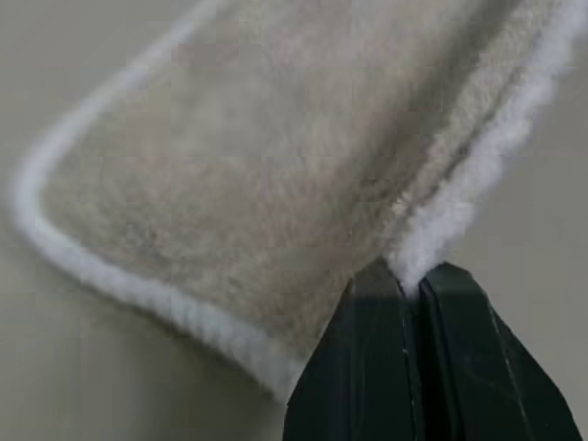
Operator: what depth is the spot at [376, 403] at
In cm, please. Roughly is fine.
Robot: Around 6 cm.
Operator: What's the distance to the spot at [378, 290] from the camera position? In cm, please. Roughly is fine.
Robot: Around 8 cm.
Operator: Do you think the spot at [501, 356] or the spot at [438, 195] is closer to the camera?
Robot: The spot at [501, 356].
